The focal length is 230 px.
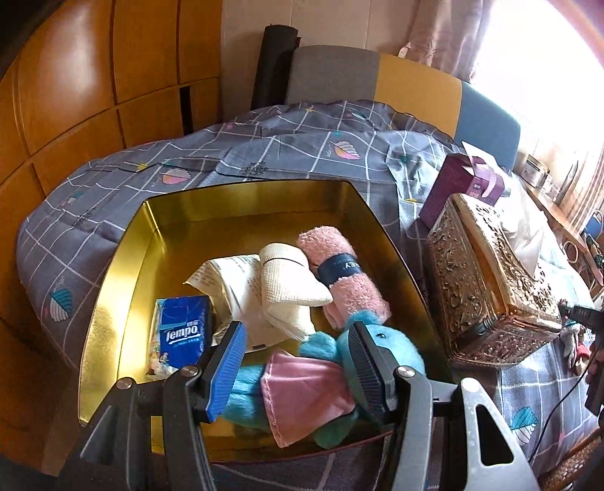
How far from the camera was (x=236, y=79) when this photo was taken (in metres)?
1.006

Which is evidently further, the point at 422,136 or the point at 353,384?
the point at 422,136

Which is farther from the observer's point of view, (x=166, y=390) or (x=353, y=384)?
(x=353, y=384)

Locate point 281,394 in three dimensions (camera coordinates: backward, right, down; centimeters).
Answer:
(-12.7, -1.0, 8.1)

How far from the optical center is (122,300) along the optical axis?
18.7 centimetres

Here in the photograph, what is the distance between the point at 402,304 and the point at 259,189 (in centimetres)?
21.1

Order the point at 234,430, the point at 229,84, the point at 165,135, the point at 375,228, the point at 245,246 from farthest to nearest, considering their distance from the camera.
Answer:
the point at 229,84, the point at 165,135, the point at 245,246, the point at 375,228, the point at 234,430

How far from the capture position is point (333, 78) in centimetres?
73.4

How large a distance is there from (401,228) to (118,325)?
34.7 centimetres

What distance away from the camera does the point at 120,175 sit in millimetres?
412

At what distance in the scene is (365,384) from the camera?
81 millimetres

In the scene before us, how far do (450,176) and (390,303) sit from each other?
20.2 cm

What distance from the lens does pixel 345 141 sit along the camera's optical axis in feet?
1.544

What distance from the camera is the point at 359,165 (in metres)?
0.449

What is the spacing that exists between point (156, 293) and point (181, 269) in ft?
0.135

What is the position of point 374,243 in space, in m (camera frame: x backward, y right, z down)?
(-0.238, 0.083, -0.022)

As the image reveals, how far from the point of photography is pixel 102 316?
5.88 inches

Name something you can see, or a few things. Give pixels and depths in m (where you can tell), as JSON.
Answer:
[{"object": "blue tissue pack", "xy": [183, 332], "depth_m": 0.158}, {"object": "pink towel roll", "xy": [347, 279], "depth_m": 0.195}, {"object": "gold tray", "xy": [125, 283], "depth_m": 0.198}, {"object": "purple carton", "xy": [461, 184], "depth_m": 0.237}, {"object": "ornate gold tissue box", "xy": [498, 287]}, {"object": "cream cloth", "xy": [291, 287], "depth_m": 0.155}]
